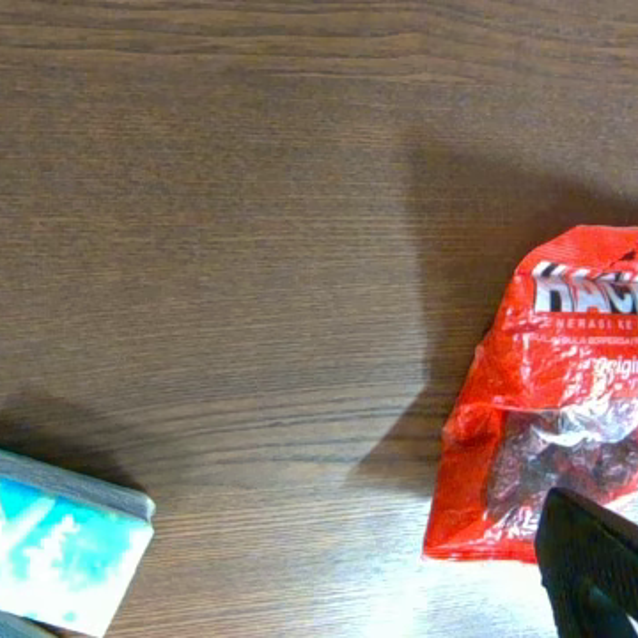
Estimate how far from the lens the red bag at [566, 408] is. In millimeters, please. Format: JSON Answer: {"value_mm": 233}
In this wrist-cam shot, is the red bag right of the fingers? Format: JSON Answer: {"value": true}
